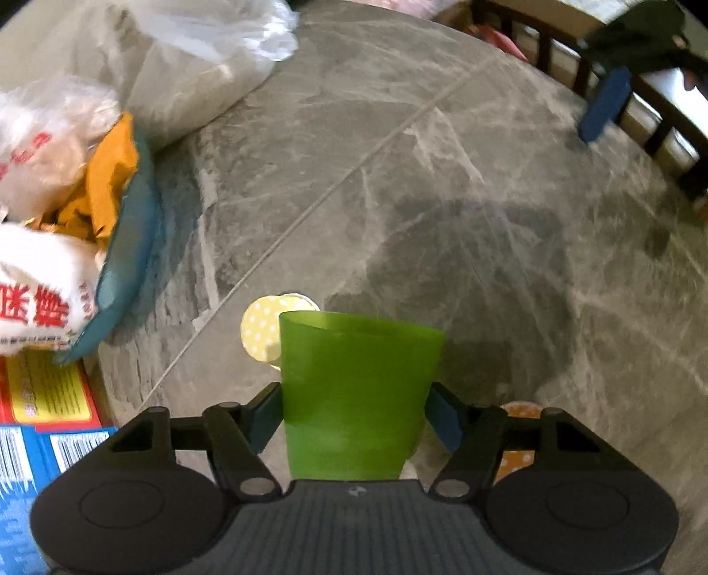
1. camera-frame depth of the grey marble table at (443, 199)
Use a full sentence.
The camera depth at the grey marble table at (443, 199) is 18.6 centimeters.
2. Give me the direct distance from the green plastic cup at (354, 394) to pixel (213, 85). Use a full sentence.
The vector from the green plastic cup at (354, 394) to pixel (213, 85) has a length of 28.5 centimeters.
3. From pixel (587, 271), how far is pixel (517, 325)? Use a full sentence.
The 3D distance between pixel (587, 271) and pixel (517, 325) comes to 5.5 centimeters.
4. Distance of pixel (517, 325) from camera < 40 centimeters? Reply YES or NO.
YES
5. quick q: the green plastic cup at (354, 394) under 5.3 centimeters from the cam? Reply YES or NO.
NO
